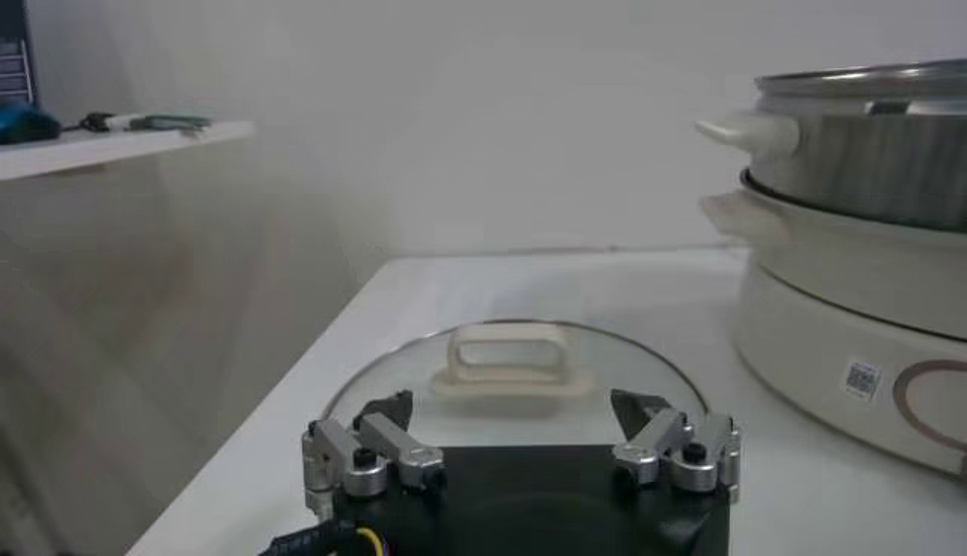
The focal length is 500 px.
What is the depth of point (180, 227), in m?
0.740
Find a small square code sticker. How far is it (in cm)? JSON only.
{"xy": [861, 378], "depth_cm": 28.9}
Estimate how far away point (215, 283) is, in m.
0.768
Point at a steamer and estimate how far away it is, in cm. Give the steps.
Location: (846, 324)
Opposite edges: (831, 71), (831, 426)
Size in pixels = 426 - 71 = 355 px
Physical size ≈ 21.4 cm
Distance = focal length × physical size / size in pixels = 500 × 21.4 / 355 = 30.1 cm
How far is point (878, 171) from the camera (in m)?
0.258
